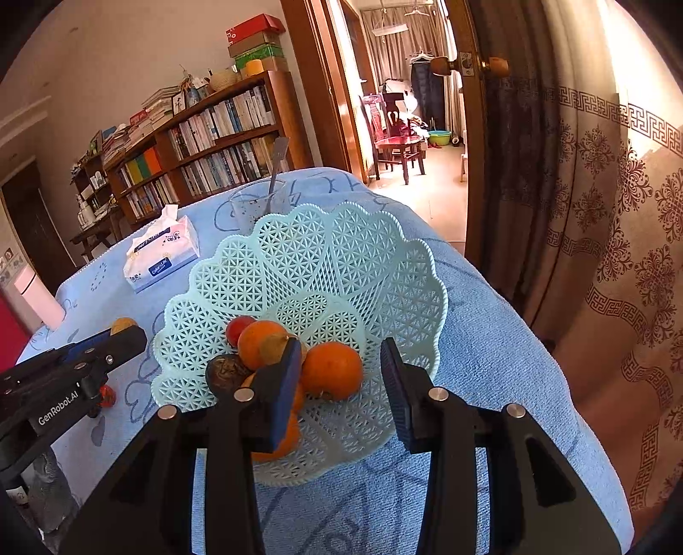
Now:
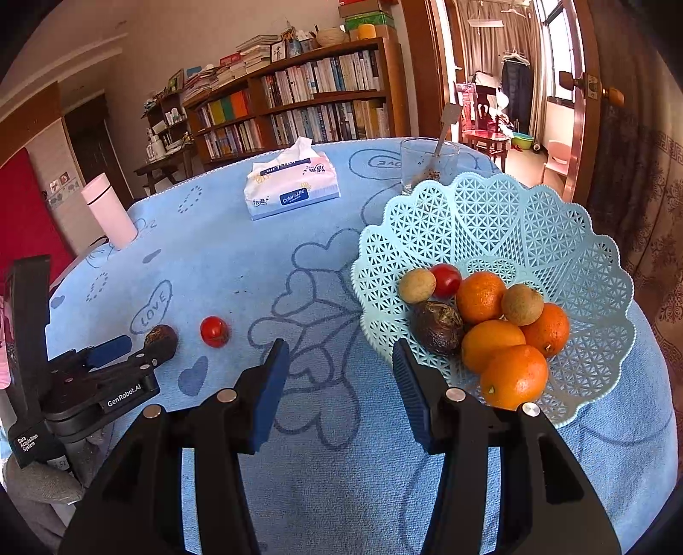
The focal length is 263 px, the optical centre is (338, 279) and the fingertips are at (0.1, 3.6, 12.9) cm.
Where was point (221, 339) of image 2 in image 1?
[111, 400]
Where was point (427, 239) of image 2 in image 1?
[237, 292]
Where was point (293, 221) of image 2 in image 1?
[160, 290]
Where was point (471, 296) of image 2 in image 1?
[246, 346]
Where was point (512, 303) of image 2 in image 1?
[265, 353]
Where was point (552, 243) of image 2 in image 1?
[365, 263]
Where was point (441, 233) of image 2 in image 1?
[251, 282]
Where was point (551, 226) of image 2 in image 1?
[361, 244]
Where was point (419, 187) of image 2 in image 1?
[221, 245]
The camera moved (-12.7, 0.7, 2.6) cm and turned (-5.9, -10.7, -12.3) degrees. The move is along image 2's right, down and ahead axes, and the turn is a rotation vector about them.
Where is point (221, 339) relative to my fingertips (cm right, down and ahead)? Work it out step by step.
Match in image 1: (111, 400)
Lens distortion: too large to triangulate
Estimated depth ~ 19.6 cm
Right of the camera ~ -9.6 cm
Down from the camera ~ 4.9 cm
Offset = (right, down, depth) - fingertips = (-9.6, 4.9, 19.6) - (0.1, 3.6, 12.9) = (-9.7, 1.3, 6.7) cm
If I closed now, would that point be between the fingertips? no
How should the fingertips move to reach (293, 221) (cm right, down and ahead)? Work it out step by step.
Match in image 1: (160, 290)
Lens distortion: too large to triangulate
Estimated depth ~ 31.9 cm
Right of the camera ~ -5.6 cm
Down from the camera ~ -7.3 cm
Offset = (right, down, depth) - fingertips = (-5.6, -7.3, 31.9) - (0.1, 3.6, 12.9) = (-5.7, -10.9, 19.0) cm
If I closed now, would that point be between the fingertips? no
